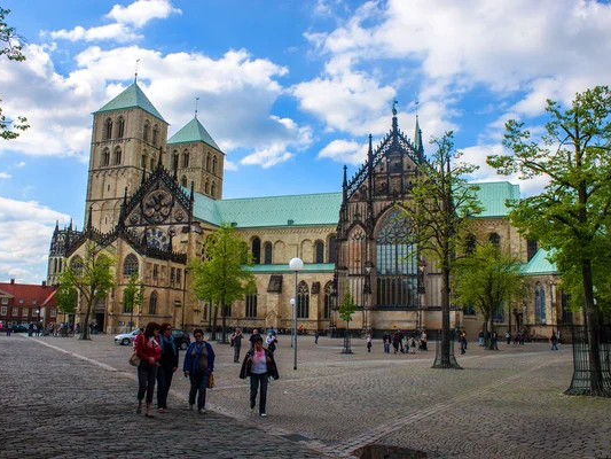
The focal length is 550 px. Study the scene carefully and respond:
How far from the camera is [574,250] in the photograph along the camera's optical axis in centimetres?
1790

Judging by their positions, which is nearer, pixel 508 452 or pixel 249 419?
pixel 508 452

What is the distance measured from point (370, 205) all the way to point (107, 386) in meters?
49.8

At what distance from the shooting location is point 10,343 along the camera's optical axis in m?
42.2

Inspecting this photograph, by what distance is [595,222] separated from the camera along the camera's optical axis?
18073 millimetres

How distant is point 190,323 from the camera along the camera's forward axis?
72.8 m

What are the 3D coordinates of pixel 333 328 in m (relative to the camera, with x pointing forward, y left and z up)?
(63.21, -3.14, -11.30)

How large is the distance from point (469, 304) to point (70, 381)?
4531 cm

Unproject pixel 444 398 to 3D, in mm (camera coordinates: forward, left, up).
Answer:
(15465, -3880, -4731)

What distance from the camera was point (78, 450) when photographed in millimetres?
8240

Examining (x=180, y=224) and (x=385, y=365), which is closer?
(x=385, y=365)

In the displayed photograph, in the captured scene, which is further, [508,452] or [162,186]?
[162,186]

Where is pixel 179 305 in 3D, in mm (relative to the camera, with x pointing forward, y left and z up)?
(70569, 15973, -9661)

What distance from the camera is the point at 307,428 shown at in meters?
10.9

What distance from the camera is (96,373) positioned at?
20339 mm

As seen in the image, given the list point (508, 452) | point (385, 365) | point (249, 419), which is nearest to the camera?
point (508, 452)

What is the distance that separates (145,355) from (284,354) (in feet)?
79.8

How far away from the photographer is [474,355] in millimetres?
38852

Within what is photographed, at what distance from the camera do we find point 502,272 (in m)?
48.9

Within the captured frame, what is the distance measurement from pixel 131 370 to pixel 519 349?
35.9 m

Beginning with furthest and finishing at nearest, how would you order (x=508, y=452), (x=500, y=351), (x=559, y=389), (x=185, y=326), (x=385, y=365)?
(x=185, y=326), (x=500, y=351), (x=385, y=365), (x=559, y=389), (x=508, y=452)

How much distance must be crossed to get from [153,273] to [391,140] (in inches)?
1283

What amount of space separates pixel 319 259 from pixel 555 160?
195 ft
